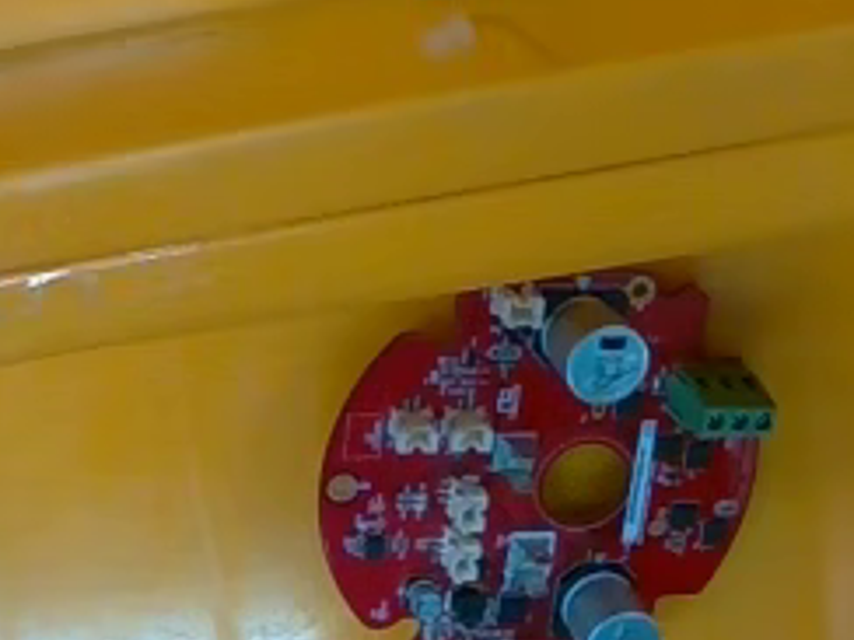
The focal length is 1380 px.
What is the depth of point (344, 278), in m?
0.20
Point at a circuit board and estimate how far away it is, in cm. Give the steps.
Location: (442, 491)
Edges: (319, 516), (754, 443)
Size in pixels = sqrt((754 - 319)^2 + (516 - 443)^2) = 441 px
Real size ≈ 9.0 cm
Depth = focal length * real size / size in pixels = 1380 * 9.0 / 441 = 28.2 cm
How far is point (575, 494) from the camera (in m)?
0.28
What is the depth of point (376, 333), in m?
0.28
